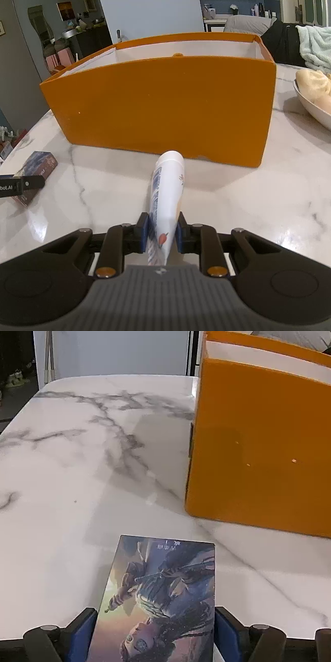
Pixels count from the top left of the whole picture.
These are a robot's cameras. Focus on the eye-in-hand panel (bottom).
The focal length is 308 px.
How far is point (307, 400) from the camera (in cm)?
14.9
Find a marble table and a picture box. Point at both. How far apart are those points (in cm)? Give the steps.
Marble table: pixel (42, 496), depth ≈ 24.1 cm
Picture box: pixel (161, 607), depth ≈ 13.8 cm
Difference in the image plane ≈ 11.8 cm
Depth difference = 24.1 − 13.8 = 10.3 cm
Total distance = √(difference in the image plane² + depth difference²) = √(11.8² + 10.3²) = 15.7 cm
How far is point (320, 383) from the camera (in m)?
0.140
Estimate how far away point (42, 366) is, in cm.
149.2
